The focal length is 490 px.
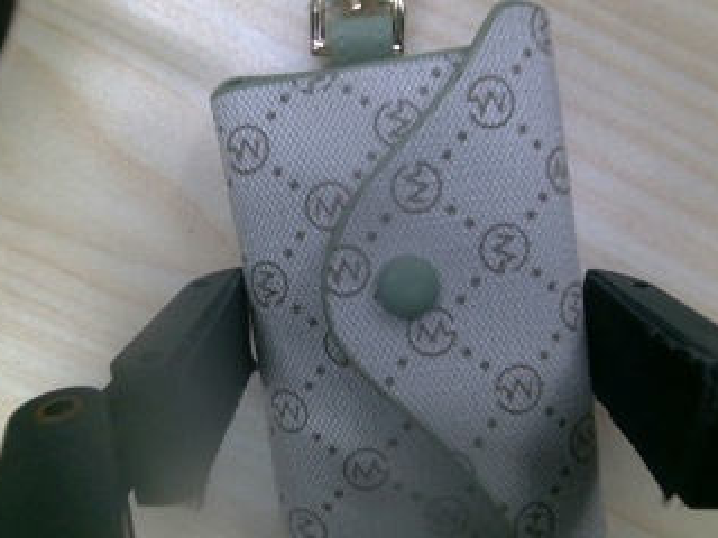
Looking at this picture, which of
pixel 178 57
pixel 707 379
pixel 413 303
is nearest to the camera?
pixel 707 379

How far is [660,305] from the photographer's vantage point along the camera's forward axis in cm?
7.2

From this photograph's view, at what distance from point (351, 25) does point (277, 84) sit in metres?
0.021

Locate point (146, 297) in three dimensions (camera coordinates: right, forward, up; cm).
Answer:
(-4.8, 11.0, -0.6)

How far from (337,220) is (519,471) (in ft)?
0.175

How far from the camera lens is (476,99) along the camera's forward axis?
0.079m

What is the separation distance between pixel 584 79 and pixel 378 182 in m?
0.057

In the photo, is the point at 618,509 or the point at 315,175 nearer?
the point at 315,175

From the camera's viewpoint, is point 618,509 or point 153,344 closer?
point 153,344

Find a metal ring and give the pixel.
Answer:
[319,25]

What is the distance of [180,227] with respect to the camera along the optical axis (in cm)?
10.8

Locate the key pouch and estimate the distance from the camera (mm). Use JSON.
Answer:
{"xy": [411, 303], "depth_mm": 80}

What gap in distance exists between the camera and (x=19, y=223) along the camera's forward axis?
110mm

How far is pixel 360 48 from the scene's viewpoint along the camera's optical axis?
3.70 inches

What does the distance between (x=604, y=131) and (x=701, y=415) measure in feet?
0.213

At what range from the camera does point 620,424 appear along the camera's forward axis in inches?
3.10

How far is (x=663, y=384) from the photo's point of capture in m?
0.067

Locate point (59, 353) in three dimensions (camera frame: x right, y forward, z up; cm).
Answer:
(-6.9, 11.3, -1.9)

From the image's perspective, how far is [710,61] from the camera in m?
0.101
